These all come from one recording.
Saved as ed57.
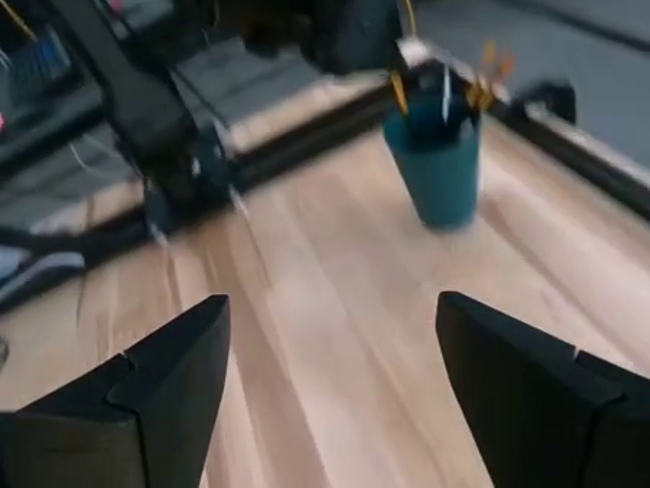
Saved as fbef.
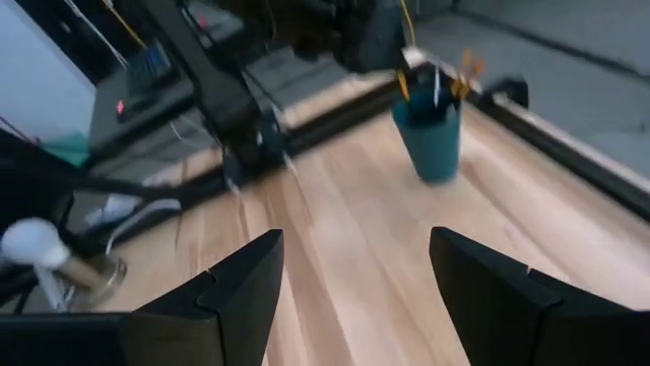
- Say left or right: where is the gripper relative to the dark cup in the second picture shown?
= left
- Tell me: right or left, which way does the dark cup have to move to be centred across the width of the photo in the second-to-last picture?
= left
